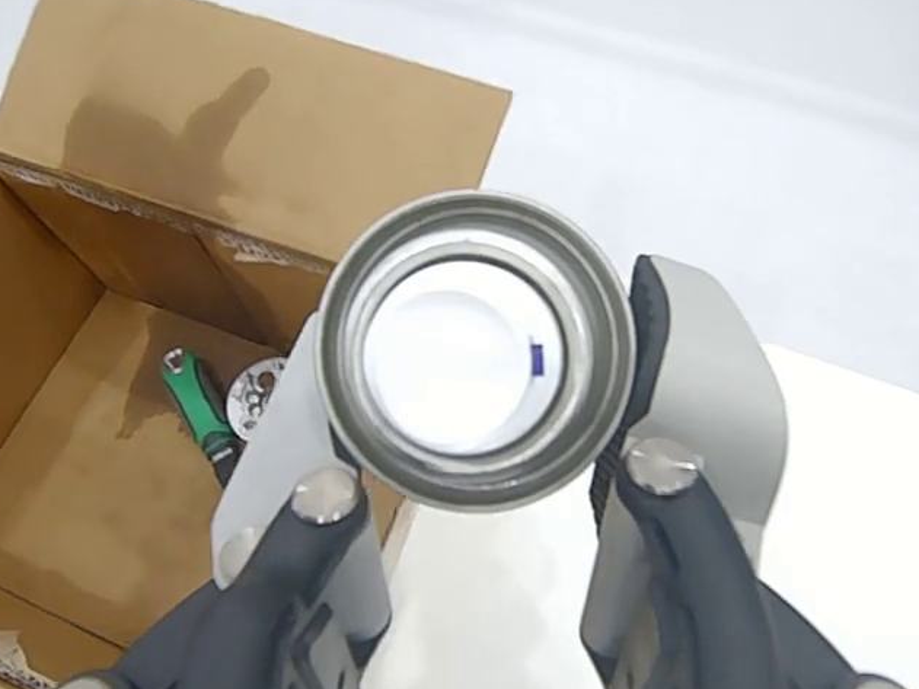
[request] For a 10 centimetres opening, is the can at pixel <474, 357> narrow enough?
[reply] yes
